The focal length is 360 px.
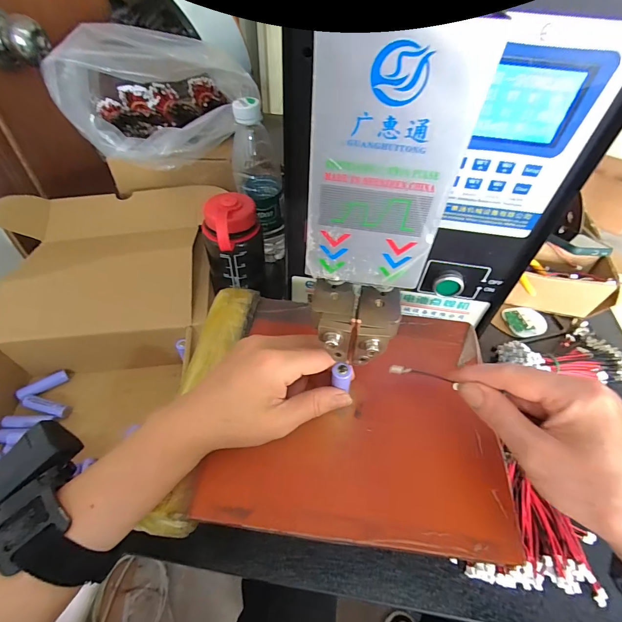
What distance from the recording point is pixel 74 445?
257 millimetres

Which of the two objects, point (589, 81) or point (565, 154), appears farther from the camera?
point (565, 154)

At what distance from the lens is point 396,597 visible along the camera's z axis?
0.307m

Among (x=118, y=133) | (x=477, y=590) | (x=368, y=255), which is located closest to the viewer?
(x=368, y=255)

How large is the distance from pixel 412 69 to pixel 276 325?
260 mm

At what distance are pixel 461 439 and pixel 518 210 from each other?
0.641ft

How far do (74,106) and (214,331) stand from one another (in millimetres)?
332

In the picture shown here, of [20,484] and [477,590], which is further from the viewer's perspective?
[477,590]

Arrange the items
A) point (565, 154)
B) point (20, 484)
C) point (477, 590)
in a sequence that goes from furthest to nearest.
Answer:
point (477, 590)
point (565, 154)
point (20, 484)

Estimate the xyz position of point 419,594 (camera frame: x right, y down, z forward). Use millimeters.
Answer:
(94, 245, 309)

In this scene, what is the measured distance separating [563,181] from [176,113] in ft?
1.733

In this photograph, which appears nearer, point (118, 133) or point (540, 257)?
point (118, 133)

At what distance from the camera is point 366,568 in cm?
31.9

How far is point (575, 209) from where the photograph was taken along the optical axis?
558mm

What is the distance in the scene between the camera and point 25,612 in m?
0.189

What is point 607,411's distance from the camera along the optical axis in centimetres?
18.9

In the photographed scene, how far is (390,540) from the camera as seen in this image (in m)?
0.231

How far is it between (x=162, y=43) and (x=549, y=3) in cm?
39.2

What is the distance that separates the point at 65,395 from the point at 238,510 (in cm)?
29.6

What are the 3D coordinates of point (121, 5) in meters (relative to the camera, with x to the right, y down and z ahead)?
(-0.331, -0.535, 0.626)

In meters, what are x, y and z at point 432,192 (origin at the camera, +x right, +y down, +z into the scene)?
(0.057, -0.056, 0.169)

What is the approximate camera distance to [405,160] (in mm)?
160

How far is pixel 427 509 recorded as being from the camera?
0.800ft
